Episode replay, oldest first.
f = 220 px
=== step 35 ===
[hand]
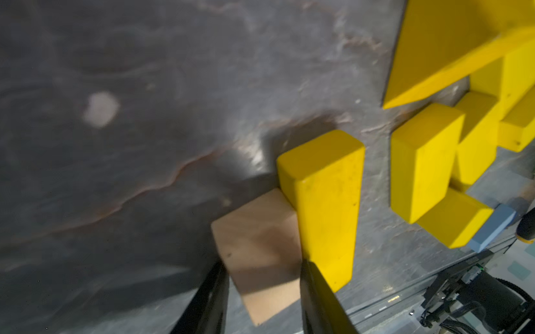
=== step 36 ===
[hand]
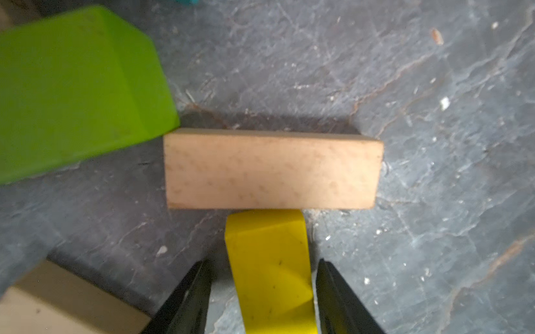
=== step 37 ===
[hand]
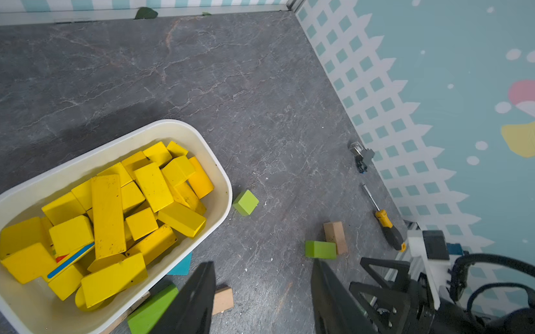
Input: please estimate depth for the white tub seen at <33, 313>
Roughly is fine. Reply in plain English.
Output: Roughly 8 inches from the viewpoint.
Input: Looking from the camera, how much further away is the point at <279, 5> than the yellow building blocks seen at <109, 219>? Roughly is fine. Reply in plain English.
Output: About 14 inches.
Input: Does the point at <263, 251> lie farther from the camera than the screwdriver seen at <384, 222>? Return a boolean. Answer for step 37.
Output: False
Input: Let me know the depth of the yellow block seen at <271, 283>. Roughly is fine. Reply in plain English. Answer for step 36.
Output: 3 inches from the camera.
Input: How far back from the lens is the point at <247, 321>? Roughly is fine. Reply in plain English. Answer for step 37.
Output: 14 inches.
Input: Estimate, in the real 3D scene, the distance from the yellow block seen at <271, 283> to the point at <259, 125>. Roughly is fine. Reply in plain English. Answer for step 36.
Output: Around 2 inches, point to point.
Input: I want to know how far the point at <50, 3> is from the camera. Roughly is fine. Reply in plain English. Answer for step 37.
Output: Looks like 13 inches.
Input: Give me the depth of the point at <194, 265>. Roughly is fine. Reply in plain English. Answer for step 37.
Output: That's 13 inches.
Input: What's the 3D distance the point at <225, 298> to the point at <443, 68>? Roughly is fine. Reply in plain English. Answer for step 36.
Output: Best guess: 5 inches.
